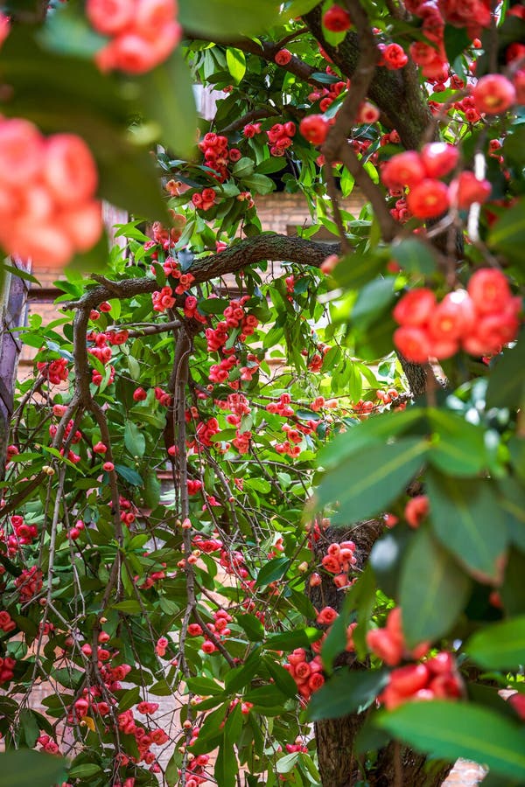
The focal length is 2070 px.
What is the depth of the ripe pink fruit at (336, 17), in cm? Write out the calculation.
Opposite edges: (322, 20), (350, 20)
Actual size ≈ 3.4 cm
Size in pixels = 350 - 322 = 28 px
Distance = focal length · actual size / size in pixels = 2070 · 3.4 / 28 = 251.4 cm
